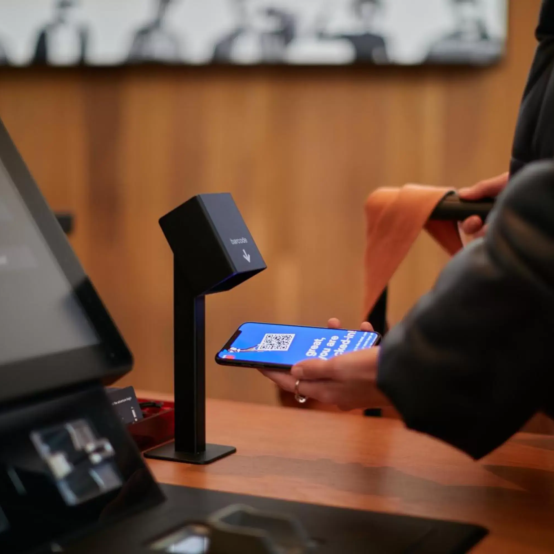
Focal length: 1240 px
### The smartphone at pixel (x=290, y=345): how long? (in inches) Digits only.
5.6

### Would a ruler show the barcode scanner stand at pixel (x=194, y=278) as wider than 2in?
yep

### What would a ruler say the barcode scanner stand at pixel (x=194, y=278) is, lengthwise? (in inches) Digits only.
8.9

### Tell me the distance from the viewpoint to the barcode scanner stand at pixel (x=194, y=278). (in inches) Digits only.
40.8

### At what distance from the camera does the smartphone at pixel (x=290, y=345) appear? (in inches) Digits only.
42.4

